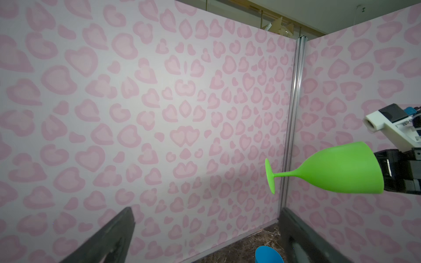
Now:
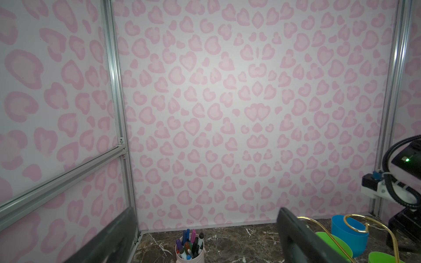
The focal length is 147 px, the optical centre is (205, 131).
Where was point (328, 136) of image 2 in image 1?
[250, 158]
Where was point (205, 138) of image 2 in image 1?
[114, 173]
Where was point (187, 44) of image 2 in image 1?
[80, 34]
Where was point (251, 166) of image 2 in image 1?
[178, 200]
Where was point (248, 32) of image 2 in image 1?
[174, 41]
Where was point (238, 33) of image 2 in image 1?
[162, 39]
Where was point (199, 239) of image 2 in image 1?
out of view
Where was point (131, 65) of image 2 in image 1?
out of view
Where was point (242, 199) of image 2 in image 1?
[167, 241]
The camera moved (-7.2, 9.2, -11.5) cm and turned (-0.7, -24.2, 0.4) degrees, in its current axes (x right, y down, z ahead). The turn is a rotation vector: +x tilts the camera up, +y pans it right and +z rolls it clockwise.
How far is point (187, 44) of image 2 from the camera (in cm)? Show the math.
In image 1: (80, 34)
Lens distortion: small, but non-square pixels can throw off triangulation
Depth by eye ≈ 61.8 cm
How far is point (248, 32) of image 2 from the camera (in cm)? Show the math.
In image 1: (174, 41)
Lens distortion: small, but non-square pixels can throw off triangulation
Depth by eye ≈ 62.6 cm
